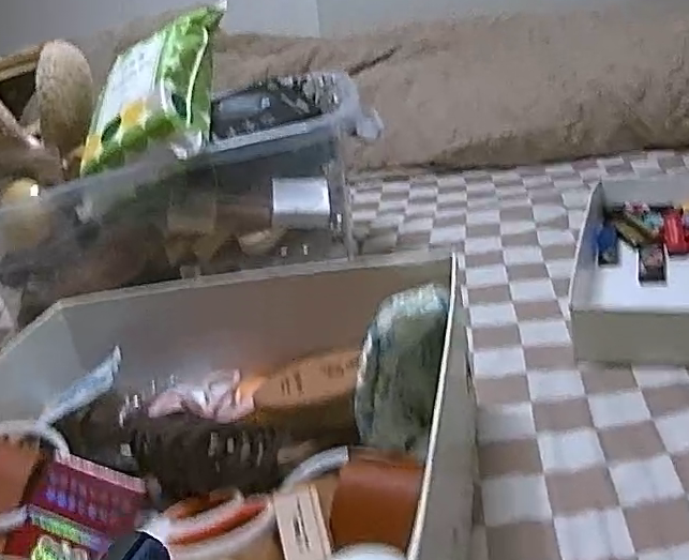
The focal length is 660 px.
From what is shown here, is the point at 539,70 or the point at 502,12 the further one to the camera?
the point at 502,12

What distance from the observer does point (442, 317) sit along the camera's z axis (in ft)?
1.129

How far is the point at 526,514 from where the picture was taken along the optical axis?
33.3cm

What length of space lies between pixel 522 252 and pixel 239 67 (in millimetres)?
663

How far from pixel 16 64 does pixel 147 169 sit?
90.7cm

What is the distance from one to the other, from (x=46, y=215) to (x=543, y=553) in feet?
1.477

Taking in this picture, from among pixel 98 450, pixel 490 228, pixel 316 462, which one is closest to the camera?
pixel 316 462

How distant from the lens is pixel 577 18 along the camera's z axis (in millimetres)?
968

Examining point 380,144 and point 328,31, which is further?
point 328,31

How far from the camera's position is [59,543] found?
10.50 inches

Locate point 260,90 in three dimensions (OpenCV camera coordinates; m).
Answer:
(-0.078, -0.169, 0.575)

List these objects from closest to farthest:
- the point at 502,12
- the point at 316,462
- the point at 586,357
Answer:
the point at 316,462 < the point at 586,357 < the point at 502,12

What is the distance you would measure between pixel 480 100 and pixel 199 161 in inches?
22.75

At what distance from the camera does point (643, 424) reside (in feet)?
1.253

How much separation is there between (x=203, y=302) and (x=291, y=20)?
3.096 ft

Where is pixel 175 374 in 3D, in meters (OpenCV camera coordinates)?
(-0.125, 0.066, 0.472)

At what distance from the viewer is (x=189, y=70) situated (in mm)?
509

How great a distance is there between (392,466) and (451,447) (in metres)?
0.027

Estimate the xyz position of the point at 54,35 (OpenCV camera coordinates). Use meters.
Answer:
(-0.668, -0.552, 1.321)

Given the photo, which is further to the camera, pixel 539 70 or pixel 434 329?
pixel 539 70

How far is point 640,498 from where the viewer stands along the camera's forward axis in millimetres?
322

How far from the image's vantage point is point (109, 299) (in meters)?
0.463

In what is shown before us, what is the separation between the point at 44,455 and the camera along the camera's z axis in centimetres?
33.4
